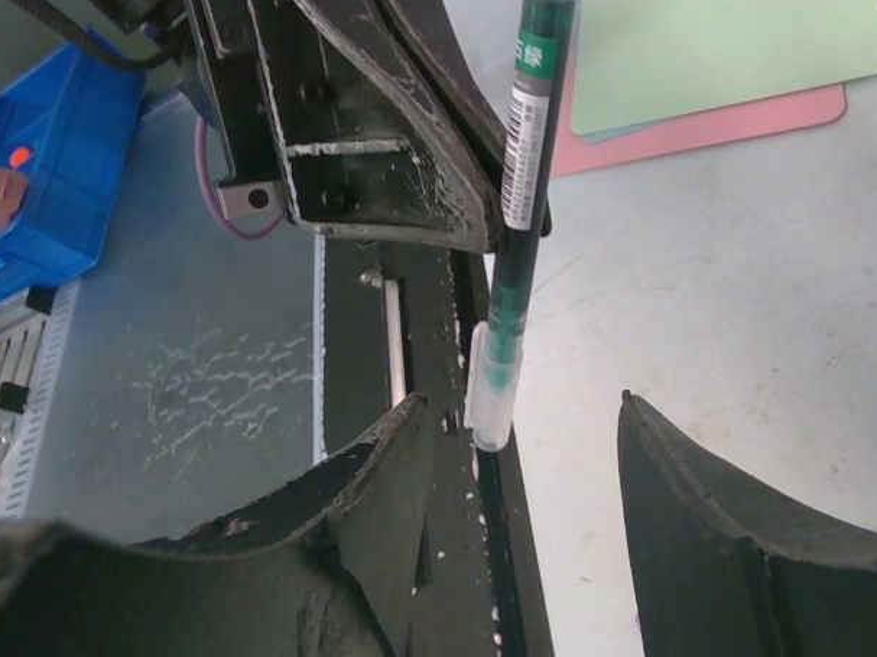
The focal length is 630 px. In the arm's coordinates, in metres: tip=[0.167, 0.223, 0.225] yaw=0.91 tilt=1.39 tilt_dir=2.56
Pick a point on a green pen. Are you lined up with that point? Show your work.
Green pen: pixel (536, 94)
Going straight down, the gripper lands at: (694, 542)
Offset right in the picture ≈ 0.027 m, after correcting for the viewing angle (in raw pixels, the point is left of the landing spot)
Offset up in the picture ≈ 0.037 m
Picture right, in the arm's axes = (cos(yaw), sin(yaw)) = (cos(0.91), sin(0.91)) = (0.614, 0.790)
Picture up, in the arm's axes = (-sin(yaw), cos(yaw)) = (-0.790, 0.614)
Move = offset right × picture right + offset up × picture up = 0.027 × (0.614, 0.790) + 0.037 × (-0.790, 0.614) = (-0.013, 0.044) m
New position = tip + move = (0.167, 0.223) + (-0.013, 0.044) = (0.154, 0.267) m
Length of the move = √((-0.013)² + 0.044²) = 0.046 m
Lined up (within 0.02 m)? 0.046 ≥ 0.02, so no
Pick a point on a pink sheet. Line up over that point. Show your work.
Pink sheet: pixel (808, 109)
Going straight down, the gripper lands at: (694, 542)
Offset right in the picture ≈ 0.108 m
Offset up in the picture ≈ 0.261 m
Picture right, in the arm's axes = (cos(yaw), sin(yaw)) = (cos(0.91), sin(0.91)) = (0.614, 0.790)
Picture up, in the arm's axes = (-sin(yaw), cos(yaw)) = (-0.790, 0.614)
Move = offset right × picture right + offset up × picture up = 0.108 × (0.614, 0.790) + 0.261 × (-0.790, 0.614) = (-0.140, 0.246) m
New position = tip + move = (0.167, 0.223) + (-0.140, 0.246) = (0.027, 0.469) m
Length of the move = √((-0.140)² + 0.246²) = 0.283 m
Lined up already (within 0.02 m)? 0.283 ≥ 0.02, so no
